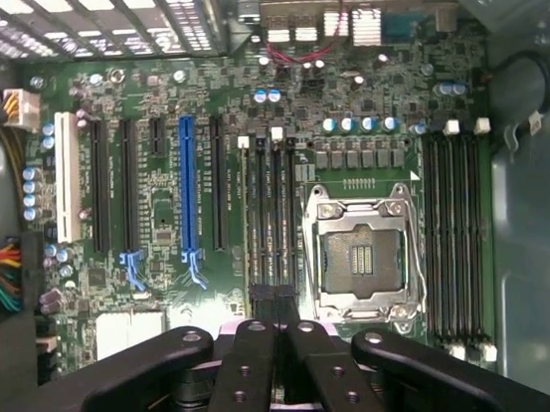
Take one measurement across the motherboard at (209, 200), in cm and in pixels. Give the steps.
Physical size ≈ 31.9 cm
Edges: (24, 209), (489, 187)
Size in the image = √((489 − 24)² + (209 − 187)²) = 466 px
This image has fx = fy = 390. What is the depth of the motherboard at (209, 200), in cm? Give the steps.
Depth = focal length × physical size / size in the image = 390 × 31.9 / 466 = 26.7 cm
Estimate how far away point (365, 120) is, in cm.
26.1
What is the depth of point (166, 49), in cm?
25.7
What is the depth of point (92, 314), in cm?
27.1
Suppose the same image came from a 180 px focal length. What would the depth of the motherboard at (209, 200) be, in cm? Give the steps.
Depth = focal length × physical size / size in the image = 180 × 31.9 / 466 = 12.3 cm
